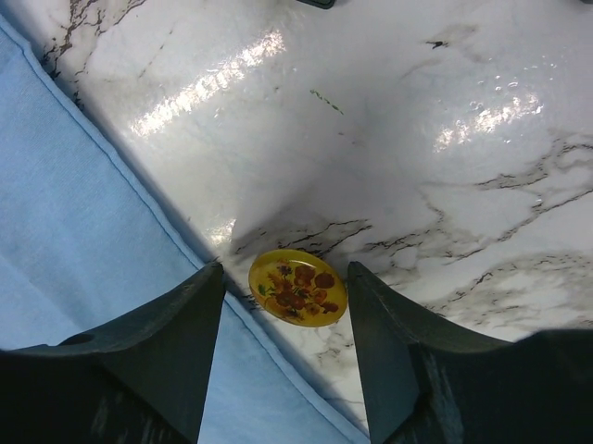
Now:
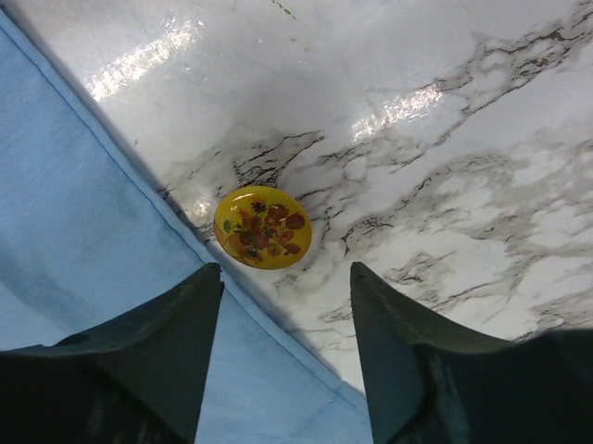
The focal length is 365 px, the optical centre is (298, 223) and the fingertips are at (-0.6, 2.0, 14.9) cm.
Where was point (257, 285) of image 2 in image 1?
[300, 353]
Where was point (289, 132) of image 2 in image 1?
[335, 219]
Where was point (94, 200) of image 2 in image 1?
[151, 267]
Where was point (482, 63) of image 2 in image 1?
[560, 159]
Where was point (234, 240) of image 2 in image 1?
[273, 302]
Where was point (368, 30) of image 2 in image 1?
[423, 125]
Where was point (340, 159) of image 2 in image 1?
[388, 248]
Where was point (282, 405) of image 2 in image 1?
out of view
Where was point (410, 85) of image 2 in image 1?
[470, 180]
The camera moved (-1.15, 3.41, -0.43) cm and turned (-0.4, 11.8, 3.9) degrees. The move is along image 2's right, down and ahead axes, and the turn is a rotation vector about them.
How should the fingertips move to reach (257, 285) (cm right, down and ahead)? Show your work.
Same point in image 1: (300, 353)
Lens distortion: small
Corrected for the turn = (300, 353) rotated by (0.4, -11.8, -3.9) degrees = (233, 355)
Parallax in y = 355 - 285 = 70 px
Pixels from centre = 355 - 223 = 132 px
Depth = (focal length · move down - pixels from centre · move ahead) / parallax = (365 · 3.41 - 132 · (-0.43)) / 70 = (1244.65 - (-56.76)) / 70 = 1301.41 / 70 = 18.6 cm
Right of the camera = (x - centre x) · depth / focal length = (257 - 298) · 18.6 / 365 = -2.1 cm
Down from the camera = (y - centre y) · depth / focal length = (285 - 223) · 18.6 / 365 = 3.2 cm
From the fingertips = (right, down, depth) - fingertips = (-2.1, 3.2, 18.6) - (-0.6, 2.0, 14.9) = (-1.5, 1.2, 3.7) cm
Would the fingertips close on that exact spot? no
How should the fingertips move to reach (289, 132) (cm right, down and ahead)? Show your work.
Same point in image 1: (335, 219)
Lens distortion: small
Corrected for the turn = (335, 219) rotated by (0.4, -11.8, -3.9) degrees = (259, 217)
Parallax in y = 217 - 132 = 85 px
Pixels from centre = 217 - 223 = -6 px
Depth = (focal length · move down - pixels from centre · move ahead) / parallax = (365 · 3.41 - (-6) · (-0.43)) / 85 = (1244.65 - 2.58) / 85 = 1242.07 / 85 = 14.6 cm
Right of the camera = (x - centre x) · depth / focal length = (289 - 298) · 14.6 / 365 = -0.4 cm
Down from the camera = (y - centre y) · depth / focal length = (132 - 223) · 14.6 / 365 = -3.6 cm
From the fingertips = (right, down, depth) - fingertips = (-0.4, -3.6, 14.6) - (-0.6, 2.0, 14.9) = (0.2, -5.6, -0.3) cm
Would the fingertips close on that exact spot? no
